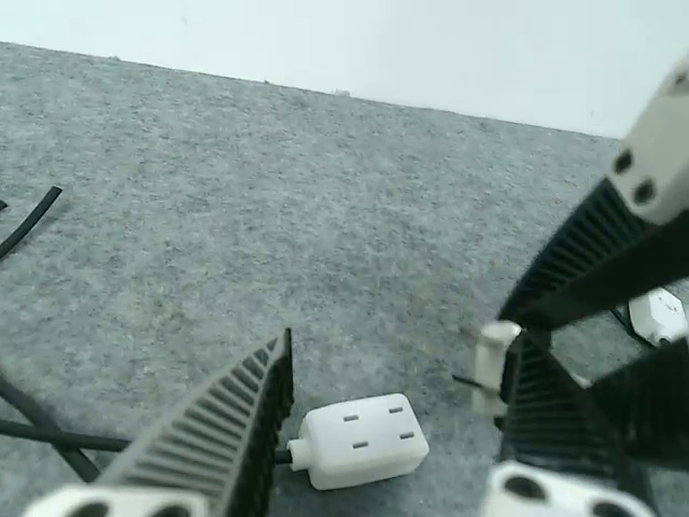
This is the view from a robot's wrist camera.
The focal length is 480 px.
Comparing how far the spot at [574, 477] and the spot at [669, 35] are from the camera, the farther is the spot at [669, 35].
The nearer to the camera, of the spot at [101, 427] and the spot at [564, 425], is the spot at [564, 425].
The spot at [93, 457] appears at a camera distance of 179 millimetres.
